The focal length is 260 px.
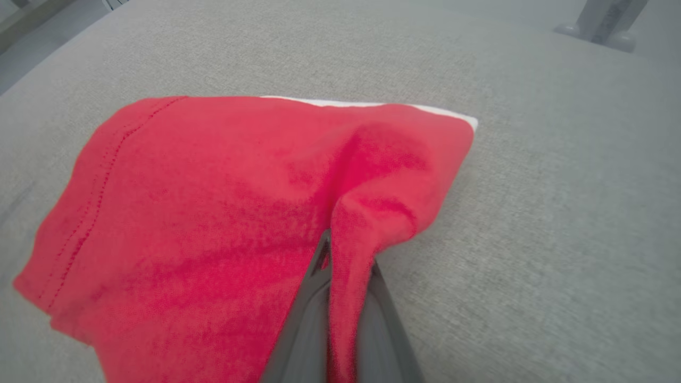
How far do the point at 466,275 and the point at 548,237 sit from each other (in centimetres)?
4.2

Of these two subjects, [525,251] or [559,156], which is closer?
[525,251]

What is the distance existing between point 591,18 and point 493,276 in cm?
49.8

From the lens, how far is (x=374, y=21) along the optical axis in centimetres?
23.1

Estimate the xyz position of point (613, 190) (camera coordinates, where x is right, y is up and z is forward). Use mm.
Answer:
(134, 11, 123)

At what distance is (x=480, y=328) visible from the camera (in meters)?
0.103

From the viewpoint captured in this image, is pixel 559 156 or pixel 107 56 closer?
pixel 559 156

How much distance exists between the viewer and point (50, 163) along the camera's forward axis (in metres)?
0.215

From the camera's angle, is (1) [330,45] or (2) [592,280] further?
(1) [330,45]

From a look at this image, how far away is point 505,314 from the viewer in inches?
4.07

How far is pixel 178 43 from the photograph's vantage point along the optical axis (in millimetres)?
267

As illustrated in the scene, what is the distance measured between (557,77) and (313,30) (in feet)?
0.644

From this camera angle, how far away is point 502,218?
0.404 feet

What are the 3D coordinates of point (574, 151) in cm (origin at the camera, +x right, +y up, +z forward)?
(12.5, 3.2, 13.6)

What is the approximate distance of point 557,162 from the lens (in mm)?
134

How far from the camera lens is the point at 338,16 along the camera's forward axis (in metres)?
0.244

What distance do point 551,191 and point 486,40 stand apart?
0.462ft

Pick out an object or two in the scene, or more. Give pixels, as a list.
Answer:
- red garment (213, 202)
